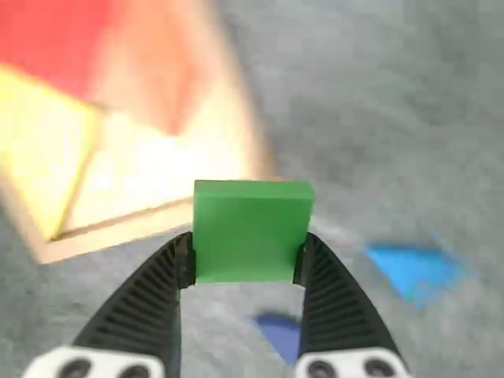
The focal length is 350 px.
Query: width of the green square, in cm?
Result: 3.7 centimetres
